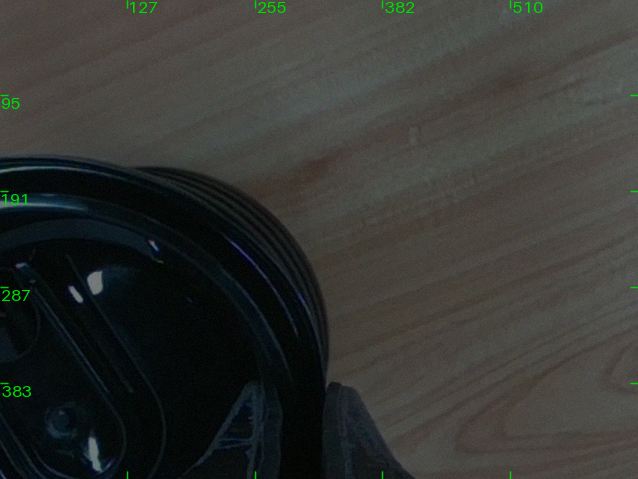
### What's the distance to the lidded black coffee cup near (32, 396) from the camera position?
0.149 m.

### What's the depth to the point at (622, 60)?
0.233 m.

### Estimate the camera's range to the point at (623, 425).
0.238 m.

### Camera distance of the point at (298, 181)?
0.245 m.

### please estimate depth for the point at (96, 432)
0.149 m.

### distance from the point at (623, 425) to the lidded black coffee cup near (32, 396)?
0.159 m.

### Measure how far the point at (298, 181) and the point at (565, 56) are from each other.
0.076 m.

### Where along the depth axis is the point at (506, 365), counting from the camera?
0.241 m.

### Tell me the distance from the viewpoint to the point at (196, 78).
0.247 m.

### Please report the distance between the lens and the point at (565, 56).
0.235 m.

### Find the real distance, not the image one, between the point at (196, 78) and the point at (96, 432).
0.124 m.

